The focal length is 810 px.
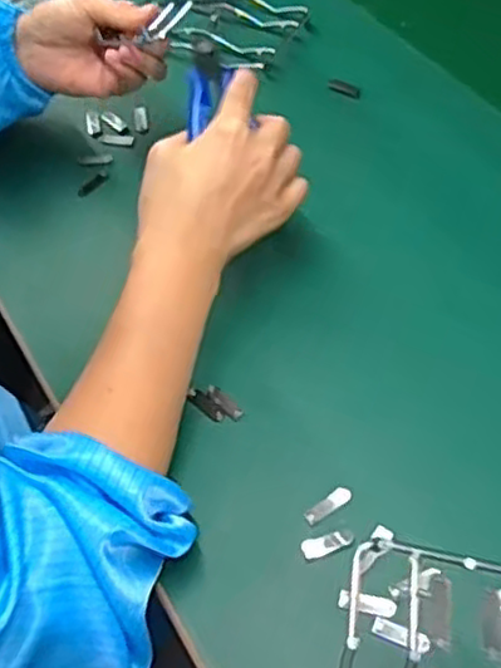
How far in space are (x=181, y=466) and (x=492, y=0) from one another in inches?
21.00

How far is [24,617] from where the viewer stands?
37.4 centimetres

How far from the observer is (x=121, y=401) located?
0.427 metres

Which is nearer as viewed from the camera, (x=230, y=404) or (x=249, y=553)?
(x=249, y=553)

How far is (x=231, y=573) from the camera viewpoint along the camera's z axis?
1.414 feet

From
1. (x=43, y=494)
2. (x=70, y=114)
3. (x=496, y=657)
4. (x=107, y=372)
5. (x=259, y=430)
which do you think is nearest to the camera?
(x=496, y=657)

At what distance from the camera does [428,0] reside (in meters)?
0.730

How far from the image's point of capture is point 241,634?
41.3 cm

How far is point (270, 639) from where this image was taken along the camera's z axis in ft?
1.345

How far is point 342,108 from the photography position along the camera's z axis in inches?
24.78

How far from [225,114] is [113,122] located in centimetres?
19.5

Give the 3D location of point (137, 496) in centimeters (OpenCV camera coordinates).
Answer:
(-5.4, 7.7, 38.9)

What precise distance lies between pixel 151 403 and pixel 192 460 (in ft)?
0.161

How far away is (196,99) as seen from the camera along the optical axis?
1.640 ft

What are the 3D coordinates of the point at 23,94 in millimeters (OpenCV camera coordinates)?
(-164, -173, 581)

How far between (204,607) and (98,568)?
68 mm

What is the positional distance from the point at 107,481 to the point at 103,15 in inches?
12.84

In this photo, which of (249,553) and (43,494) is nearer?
(43,494)

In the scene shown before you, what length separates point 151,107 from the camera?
651 mm

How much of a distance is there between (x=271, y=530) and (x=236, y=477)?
0.120 feet

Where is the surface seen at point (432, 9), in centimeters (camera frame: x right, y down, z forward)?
(16.5, -29.5, 72.1)

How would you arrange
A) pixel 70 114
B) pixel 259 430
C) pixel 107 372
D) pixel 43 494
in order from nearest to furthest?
1. pixel 43 494
2. pixel 107 372
3. pixel 259 430
4. pixel 70 114

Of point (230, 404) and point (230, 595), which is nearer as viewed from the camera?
point (230, 595)
